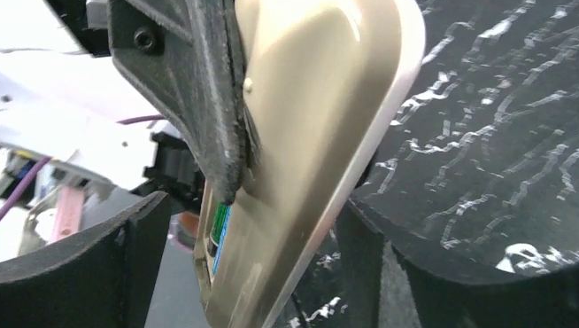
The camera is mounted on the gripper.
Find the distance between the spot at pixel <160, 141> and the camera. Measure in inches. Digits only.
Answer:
18.3
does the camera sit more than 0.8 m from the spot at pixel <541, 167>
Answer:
No.
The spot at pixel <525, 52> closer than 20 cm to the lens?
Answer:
No.
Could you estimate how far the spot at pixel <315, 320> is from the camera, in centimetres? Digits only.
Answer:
40.6
